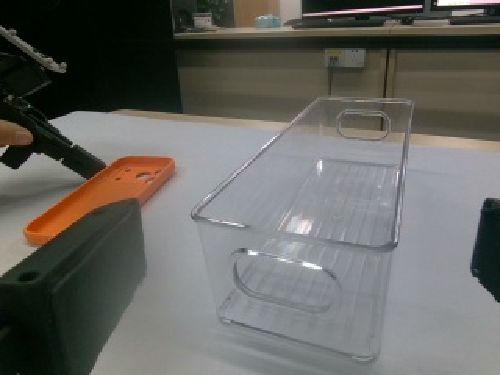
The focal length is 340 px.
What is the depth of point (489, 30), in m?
1.018
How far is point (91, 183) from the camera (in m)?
0.358
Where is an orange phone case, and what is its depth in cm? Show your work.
Pixel: (130, 180)
Edge pixels: (30, 241), (169, 158)
Apparent size = √((169 - 30)² + (241 - 158)²) = 162 px
Actual size ≈ 16.2 cm
Distance from the camera = focal length · actual size / apparent size = 340 · 16.2 / 162 = 34.0 cm
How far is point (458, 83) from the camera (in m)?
1.373
